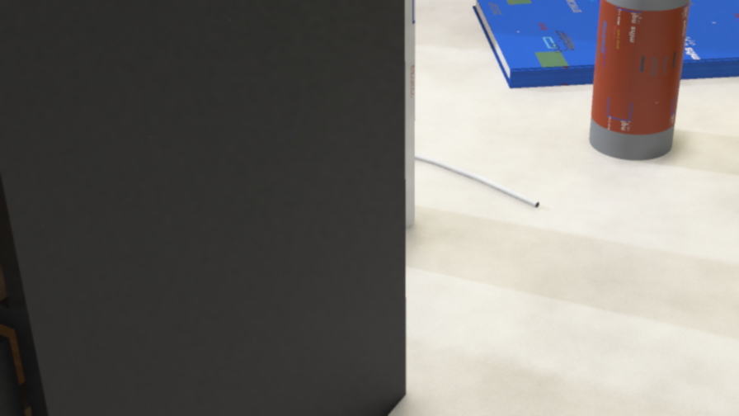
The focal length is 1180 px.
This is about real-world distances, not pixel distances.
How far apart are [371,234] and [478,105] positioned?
0.983 feet

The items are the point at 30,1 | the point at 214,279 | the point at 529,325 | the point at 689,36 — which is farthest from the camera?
the point at 689,36

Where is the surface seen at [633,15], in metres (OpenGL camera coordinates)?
(0.129, 0.094, -0.577)

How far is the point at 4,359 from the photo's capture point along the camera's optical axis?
10.41 inches

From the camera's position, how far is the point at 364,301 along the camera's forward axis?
0.400 meters

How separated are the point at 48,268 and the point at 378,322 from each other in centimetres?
17.5

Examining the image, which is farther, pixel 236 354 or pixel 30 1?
pixel 236 354

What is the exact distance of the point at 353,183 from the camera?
0.372 m

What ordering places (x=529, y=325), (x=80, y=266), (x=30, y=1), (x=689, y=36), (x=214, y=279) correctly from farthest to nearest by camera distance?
(x=689, y=36), (x=529, y=325), (x=214, y=279), (x=80, y=266), (x=30, y=1)

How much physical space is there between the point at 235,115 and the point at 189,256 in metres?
0.038

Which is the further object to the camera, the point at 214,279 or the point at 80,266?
the point at 214,279

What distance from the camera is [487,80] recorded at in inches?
27.86

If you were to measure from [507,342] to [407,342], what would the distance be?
41 millimetres

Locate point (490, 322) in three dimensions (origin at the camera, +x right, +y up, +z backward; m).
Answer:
(0.050, -0.048, -0.492)

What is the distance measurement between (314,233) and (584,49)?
0.400 m

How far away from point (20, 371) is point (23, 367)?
199 mm

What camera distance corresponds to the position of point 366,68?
1.187 ft

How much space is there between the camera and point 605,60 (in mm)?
599

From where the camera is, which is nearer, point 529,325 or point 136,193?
point 136,193

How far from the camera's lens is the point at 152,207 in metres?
0.285

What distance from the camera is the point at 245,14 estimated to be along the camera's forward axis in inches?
11.77

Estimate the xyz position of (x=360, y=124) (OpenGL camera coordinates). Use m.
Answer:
(-0.003, 0.026, -0.367)

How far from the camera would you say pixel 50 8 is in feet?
0.784
